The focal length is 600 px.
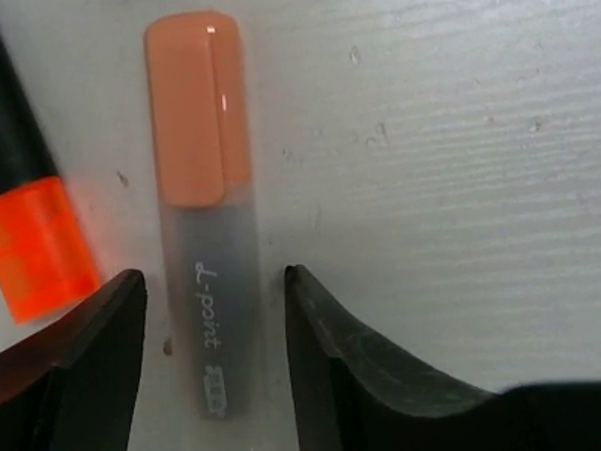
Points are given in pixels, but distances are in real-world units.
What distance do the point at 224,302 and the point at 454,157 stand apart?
0.222ft

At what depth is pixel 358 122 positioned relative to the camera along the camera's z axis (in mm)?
148

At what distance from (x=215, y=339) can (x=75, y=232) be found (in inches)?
1.82

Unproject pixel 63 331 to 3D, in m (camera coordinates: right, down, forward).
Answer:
(-0.040, 0.018, 0.098)

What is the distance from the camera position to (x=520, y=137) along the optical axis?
0.14 metres

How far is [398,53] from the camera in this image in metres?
0.14

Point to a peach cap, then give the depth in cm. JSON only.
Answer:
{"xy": [197, 133], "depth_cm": 14.1}

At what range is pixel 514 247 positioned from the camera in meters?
0.15

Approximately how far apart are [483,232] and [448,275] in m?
0.01

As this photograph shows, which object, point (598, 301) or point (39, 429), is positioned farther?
point (598, 301)

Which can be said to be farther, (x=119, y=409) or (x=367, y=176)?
(x=367, y=176)

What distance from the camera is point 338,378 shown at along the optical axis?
8.1cm

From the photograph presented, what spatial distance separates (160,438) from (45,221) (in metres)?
0.07

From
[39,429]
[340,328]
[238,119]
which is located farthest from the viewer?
[238,119]

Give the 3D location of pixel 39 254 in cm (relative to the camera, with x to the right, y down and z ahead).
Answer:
(-6.6, 0.8, 14.5)

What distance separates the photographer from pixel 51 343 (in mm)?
92

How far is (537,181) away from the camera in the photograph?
0.476 ft

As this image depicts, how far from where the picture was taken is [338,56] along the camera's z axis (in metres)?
0.15
